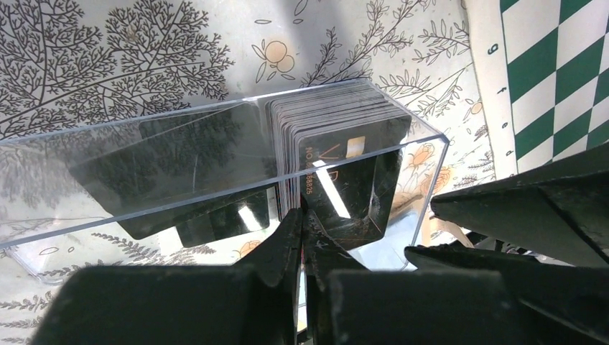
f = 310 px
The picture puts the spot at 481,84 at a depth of 19.7 centimetres.
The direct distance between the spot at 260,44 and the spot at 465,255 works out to 11.9 centimetres.
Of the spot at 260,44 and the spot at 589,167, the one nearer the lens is the spot at 589,167.
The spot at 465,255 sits 11.1 centimetres from the camera.
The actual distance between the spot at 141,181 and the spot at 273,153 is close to 6.3 centimetres.
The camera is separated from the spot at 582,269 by 7.8 centimetres.
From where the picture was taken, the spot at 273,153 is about 14.7 centimetres away.
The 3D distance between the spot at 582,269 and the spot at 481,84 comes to 15.1 centimetres.
